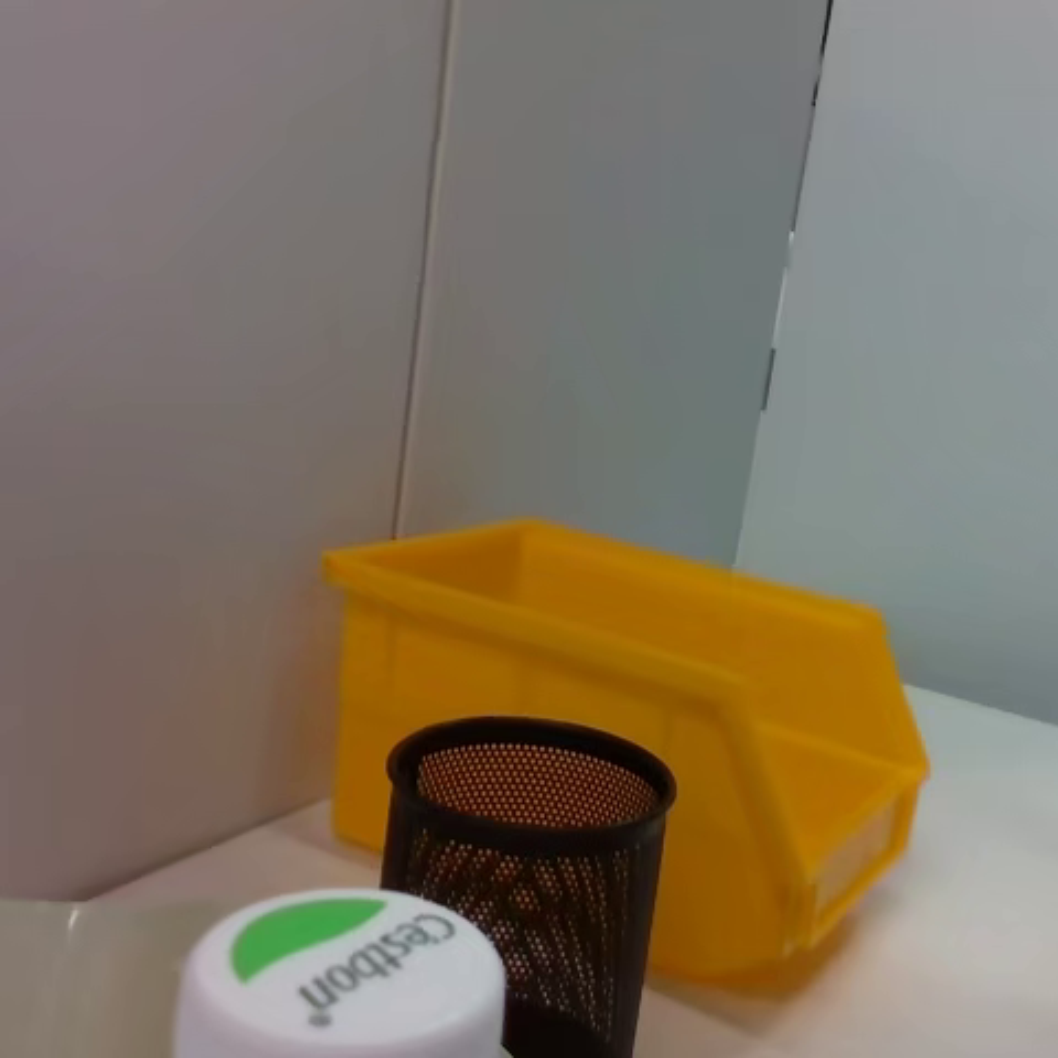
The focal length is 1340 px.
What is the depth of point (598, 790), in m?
0.422
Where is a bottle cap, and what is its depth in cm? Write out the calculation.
Pixel: (331, 970)
Edges: (184, 974), (503, 974)
Size in pixels = 503 - 184 = 319 px
Physical size ≈ 3.1 cm
Depth = focal length * physical size / size in pixels = 1340 * 3.1 / 319 = 13.0 cm
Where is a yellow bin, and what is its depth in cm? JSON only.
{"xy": [693, 671], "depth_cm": 44.9}
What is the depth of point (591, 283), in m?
0.691
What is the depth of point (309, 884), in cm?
51.4
